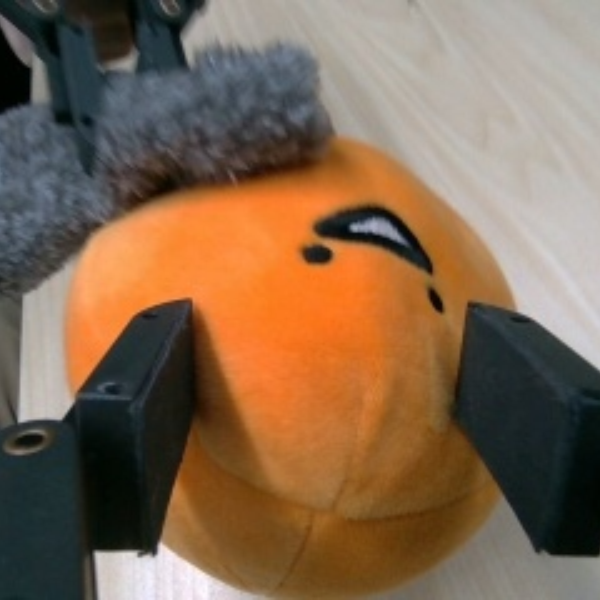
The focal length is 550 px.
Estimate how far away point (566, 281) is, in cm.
21.5
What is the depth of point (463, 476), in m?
0.10
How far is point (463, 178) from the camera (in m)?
0.26
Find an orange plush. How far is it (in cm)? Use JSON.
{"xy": [328, 266], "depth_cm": 10.1}
